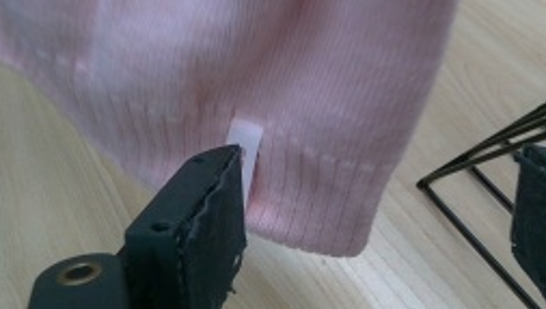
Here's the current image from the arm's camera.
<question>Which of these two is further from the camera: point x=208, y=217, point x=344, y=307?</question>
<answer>point x=344, y=307</answer>
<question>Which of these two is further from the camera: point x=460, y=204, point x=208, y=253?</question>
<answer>point x=460, y=204</answer>
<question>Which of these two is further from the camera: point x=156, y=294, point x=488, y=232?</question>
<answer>point x=488, y=232</answer>
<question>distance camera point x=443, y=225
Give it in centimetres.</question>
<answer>roughly 25.3 cm</answer>
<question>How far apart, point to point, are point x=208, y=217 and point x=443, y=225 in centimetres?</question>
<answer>roughly 20.3 cm</answer>
